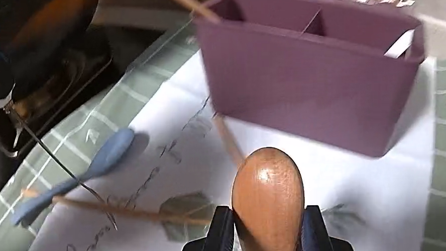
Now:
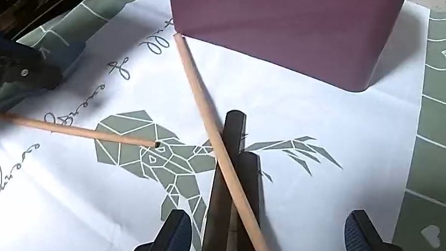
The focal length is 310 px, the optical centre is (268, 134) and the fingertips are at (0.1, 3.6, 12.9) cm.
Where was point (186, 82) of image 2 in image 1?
[232, 164]
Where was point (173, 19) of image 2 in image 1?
[209, 100]
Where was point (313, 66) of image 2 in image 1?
[340, 138]
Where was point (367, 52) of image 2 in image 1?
[385, 128]
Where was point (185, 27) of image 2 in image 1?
[223, 108]
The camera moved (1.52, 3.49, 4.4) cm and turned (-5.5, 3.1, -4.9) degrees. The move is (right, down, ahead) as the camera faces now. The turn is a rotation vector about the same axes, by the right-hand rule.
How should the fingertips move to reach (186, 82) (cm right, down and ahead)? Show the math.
Same point in image 1: (232, 164)
Lens distortion: small
With the camera's turn undone = (232, 164) rotated by (5.5, -3.1, 4.9) degrees = (214, 130)
Disparity in y = 130 - 82 = 48 px
Pixels from centre = 130 - 134 = -4 px
Depth = (focal length * move down - pixels from centre * move ahead) / disparity = (310 * 3.49 - (-4) * 4.4) / 48 = (1081.9 - (-17.6)) / 48 = 1099.5 / 48 = 22.9 cm
Right of the camera ≈ -6.2 cm
Down from the camera ≈ -4.0 cm
From the fingertips = (right, down, depth) - fingertips = (-6.2, -4.0, 22.9) - (0.1, 3.6, 12.9) = (-6.3, -7.6, 10.0) cm
Between the fingers? no
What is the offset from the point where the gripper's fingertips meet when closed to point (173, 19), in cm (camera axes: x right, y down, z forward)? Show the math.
Same point in image 1: (209, 100)
Lens distortion: too large to triangulate
Depth by eye ≈ 25.0 cm
Right of the camera ≈ -8.4 cm
Down from the camera ≈ -10.1 cm
From the fingertips = (right, down, depth) - fingertips = (-8.4, -10.1, 25.0) - (0.1, 3.6, 12.9) = (-8.5, -13.7, 12.1) cm
Between the fingers? no
